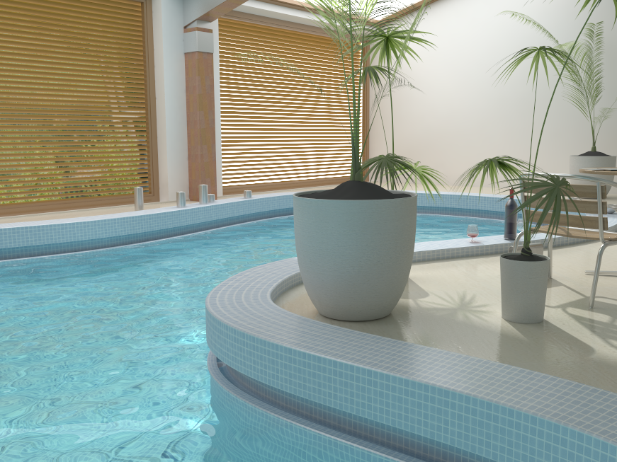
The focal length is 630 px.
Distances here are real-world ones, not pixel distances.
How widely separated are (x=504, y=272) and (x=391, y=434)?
1.16 meters

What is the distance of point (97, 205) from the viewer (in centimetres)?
870

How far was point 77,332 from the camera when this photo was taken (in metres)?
3.97

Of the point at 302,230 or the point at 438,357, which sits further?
the point at 302,230

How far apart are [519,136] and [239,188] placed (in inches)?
199

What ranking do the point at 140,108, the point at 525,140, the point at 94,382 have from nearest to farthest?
the point at 94,382 < the point at 140,108 < the point at 525,140

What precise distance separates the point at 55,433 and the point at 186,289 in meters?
2.49

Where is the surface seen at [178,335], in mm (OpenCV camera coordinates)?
(-802, 641, 3890)

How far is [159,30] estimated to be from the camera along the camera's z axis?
8994 millimetres

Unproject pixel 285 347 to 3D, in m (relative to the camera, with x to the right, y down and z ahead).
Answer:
(-0.10, 0.49, 2.65)

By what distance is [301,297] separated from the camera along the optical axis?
12.3 feet

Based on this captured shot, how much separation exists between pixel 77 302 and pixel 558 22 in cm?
921

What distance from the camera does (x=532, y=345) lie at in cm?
285

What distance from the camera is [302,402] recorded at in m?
2.76

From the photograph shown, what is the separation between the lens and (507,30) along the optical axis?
11.1m

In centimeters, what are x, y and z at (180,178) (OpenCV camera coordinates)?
(-192, -79, 944)

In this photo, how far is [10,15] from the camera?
786 centimetres

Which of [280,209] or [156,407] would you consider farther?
[280,209]

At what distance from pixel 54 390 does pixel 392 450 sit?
1.67 metres

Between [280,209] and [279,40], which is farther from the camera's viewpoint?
[279,40]

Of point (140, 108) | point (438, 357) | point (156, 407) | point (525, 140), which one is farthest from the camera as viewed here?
point (525, 140)

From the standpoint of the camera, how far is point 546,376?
2.27m

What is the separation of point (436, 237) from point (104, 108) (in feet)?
16.4
